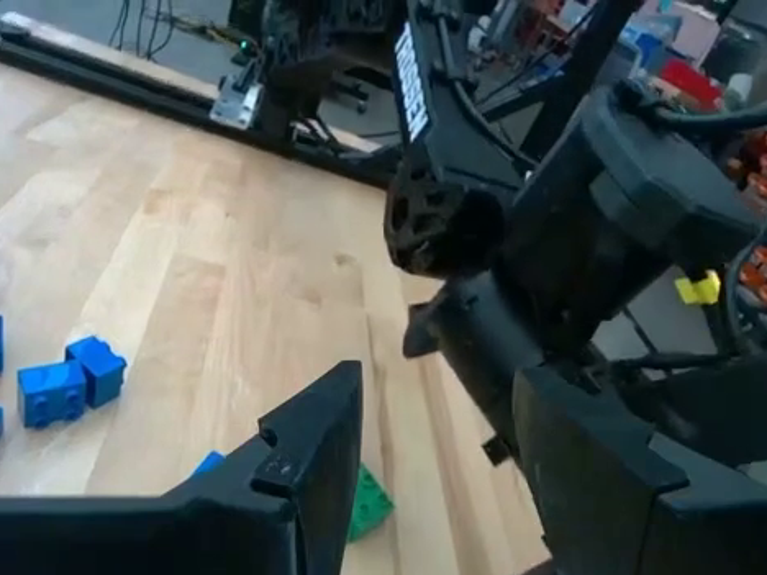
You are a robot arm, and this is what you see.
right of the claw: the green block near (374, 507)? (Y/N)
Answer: N
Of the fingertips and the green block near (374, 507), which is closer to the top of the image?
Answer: The fingertips are nearer the top of the image than the green block near (374, 507).
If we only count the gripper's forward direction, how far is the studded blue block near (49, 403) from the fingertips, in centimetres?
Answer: Roughly 17.2 centimetres ahead of the tips.
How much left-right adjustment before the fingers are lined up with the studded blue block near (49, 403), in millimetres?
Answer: Probably 209 millimetres to the left.
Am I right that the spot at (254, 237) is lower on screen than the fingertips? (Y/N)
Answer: N.
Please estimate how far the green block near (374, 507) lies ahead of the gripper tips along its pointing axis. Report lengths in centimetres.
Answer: Approximately 18.1 centimetres.
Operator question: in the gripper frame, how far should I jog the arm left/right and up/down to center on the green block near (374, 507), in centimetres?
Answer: The gripper should go 1.9 centimetres to the left and 18.8 centimetres down.
